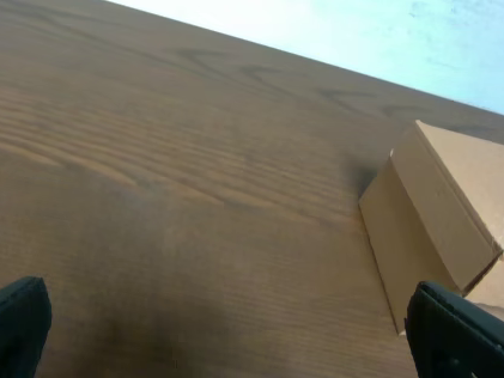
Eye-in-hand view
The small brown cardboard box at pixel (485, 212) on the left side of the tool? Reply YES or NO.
NO.
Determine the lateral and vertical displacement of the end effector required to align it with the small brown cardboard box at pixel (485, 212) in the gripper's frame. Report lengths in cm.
right by 15.7 / down by 5.7
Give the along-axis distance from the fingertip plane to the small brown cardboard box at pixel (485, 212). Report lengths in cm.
12.7
